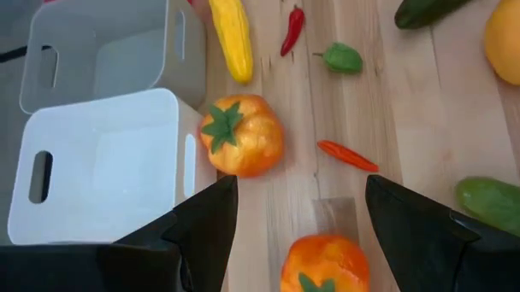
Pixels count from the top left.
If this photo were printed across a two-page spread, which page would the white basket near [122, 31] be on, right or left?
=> left
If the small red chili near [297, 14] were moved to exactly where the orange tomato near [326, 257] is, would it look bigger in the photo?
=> yes
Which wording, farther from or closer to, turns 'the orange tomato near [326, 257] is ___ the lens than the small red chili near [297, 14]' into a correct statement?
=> closer to
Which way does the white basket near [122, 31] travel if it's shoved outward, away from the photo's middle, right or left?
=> left
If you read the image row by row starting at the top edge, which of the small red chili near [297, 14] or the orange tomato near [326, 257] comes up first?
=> the small red chili
